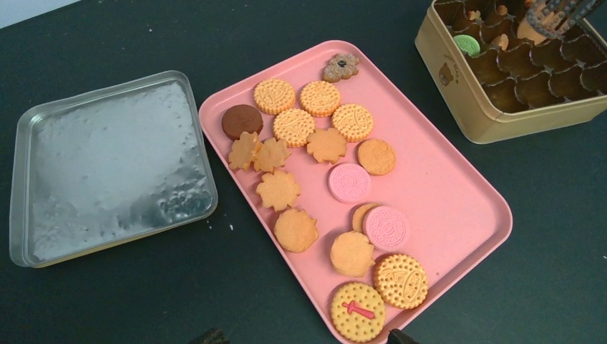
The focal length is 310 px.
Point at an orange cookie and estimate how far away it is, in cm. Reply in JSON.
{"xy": [319, 97], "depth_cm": 36.0}
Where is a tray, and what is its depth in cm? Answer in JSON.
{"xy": [112, 175], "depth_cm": 31.8}
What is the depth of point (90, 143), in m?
0.333
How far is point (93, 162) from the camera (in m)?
0.324
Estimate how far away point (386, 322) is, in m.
0.272
